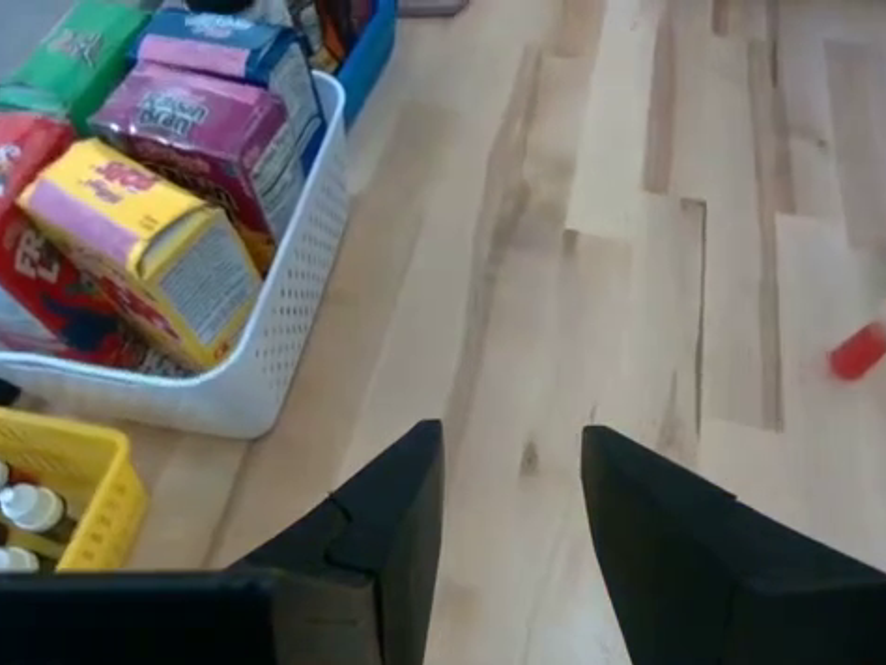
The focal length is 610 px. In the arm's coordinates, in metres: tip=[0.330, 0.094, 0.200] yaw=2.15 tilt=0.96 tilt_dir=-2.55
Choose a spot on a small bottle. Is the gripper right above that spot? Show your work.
Small bottle: pixel (862, 348)
Going straight down, the gripper lands at: (491, 636)
Error right in the picture: about 0.196 m
Error up in the picture: about 0.130 m
Picture right, in the arm's axes = (cos(yaw), sin(yaw)) = (cos(2.15), sin(2.15)) = (-0.547, 0.837)
Picture up, in the arm's axes = (-sin(yaw), cos(yaw)) = (-0.837, -0.547)
Move = error right * picture right + error up * picture up = 0.196 * (-0.547, 0.837) + 0.130 * (-0.837, -0.547) = (-0.216, 0.093) m
Target = tip + move = (0.330, 0.094) + (-0.216, 0.093) = (0.114, 0.187) m
Distance to move = sqrt((-0.216)^2 + 0.093^2) = 0.235 m
Lined up (within 0.02 m)? 0.235 >= 0.02, so no
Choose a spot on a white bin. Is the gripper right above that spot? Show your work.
White bin: pixel (223, 402)
Going straight down, the gripper lands at: (491, 636)
Error right in the picture: about -0.114 m
Error up in the picture: about 0.081 m
Picture right, in the arm's axes = (cos(yaw), sin(yaw)) = (cos(2.15), sin(2.15)) = (-0.547, 0.837)
Picture up, in the arm's axes = (-sin(yaw), cos(yaw)) = (-0.837, -0.547)
Move = error right * picture right + error up * picture up = -0.114 * (-0.547, 0.837) + 0.081 * (-0.837, -0.547) = (-0.005, -0.140) m
Target = tip + move = (0.330, 0.094) + (-0.005, -0.140) = (0.325, -0.046) m
Distance to move = sqrt((-0.005)^2 + (-0.140)^2) = 0.140 m
Lined up (within 0.02 m)? 0.140 >= 0.02, so no
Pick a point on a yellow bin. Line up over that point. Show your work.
Yellow bin: pixel (73, 454)
Going straight down, the gripper lands at: (491, 636)
Error right in the picture: about -0.186 m
Error up in the picture: about 0.065 m
Picture right, in the arm's axes = (cos(yaw), sin(yaw)) = (cos(2.15), sin(2.15)) = (-0.547, 0.837)
Picture up, in the arm's axes = (-sin(yaw), cos(yaw)) = (-0.837, -0.547)
Move = error right * picture right + error up * picture up = -0.186 * (-0.547, 0.837) + 0.065 * (-0.837, -0.547) = (0.047, -0.191) m
Target = tip + move = (0.330, 0.094) + (0.047, -0.191) = (0.377, -0.097) m
Distance to move = sqrt(0.047^2 + (-0.191)^2) = 0.197 m
Lined up to begin with (within 0.02 m)? 0.197 >= 0.02, so no
